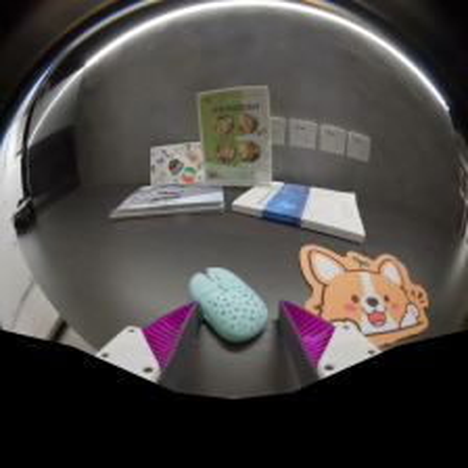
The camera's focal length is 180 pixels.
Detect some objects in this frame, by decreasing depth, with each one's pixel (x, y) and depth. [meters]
white patterned card: [174, 164]; 0.590 m
white wall socket: [278, 126]; 0.495 m
white wall socket: [301, 134]; 0.493 m
white wall socket: [331, 138]; 0.473 m
white book: [147, 201]; 0.458 m
magazine: [235, 122]; 0.457 m
white wall socket: [358, 147]; 0.456 m
white book: [308, 207]; 0.395 m
mint green computer mouse: [226, 303]; 0.161 m

